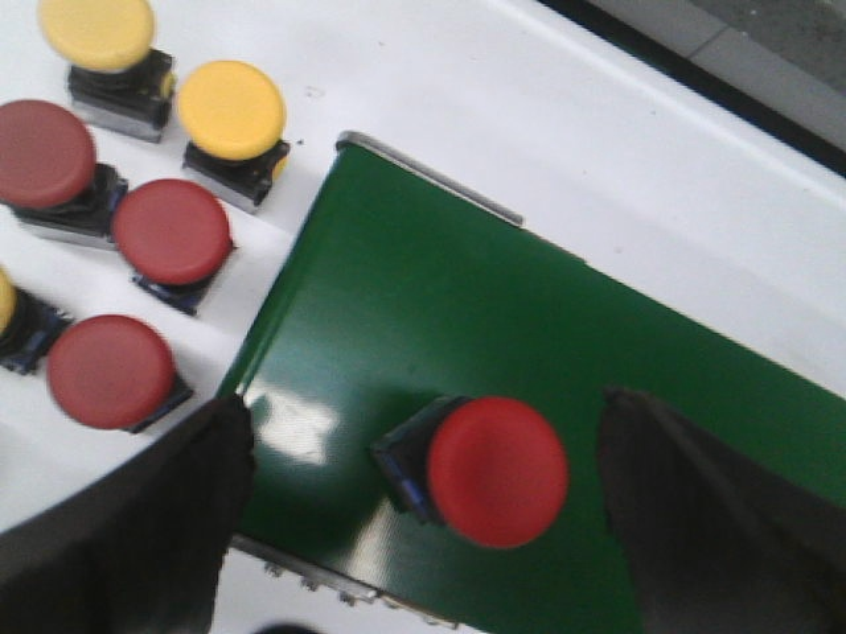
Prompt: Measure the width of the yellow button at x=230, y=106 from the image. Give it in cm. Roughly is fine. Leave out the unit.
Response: 4

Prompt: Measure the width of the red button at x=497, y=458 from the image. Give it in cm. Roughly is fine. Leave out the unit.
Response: 4

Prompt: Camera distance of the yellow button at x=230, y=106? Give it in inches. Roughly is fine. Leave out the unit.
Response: 9

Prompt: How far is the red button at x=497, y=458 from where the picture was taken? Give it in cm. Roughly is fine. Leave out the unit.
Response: 18

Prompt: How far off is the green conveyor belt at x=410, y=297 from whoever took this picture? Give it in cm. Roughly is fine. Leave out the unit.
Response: 25

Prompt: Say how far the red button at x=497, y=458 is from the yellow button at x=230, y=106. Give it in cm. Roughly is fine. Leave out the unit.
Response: 16

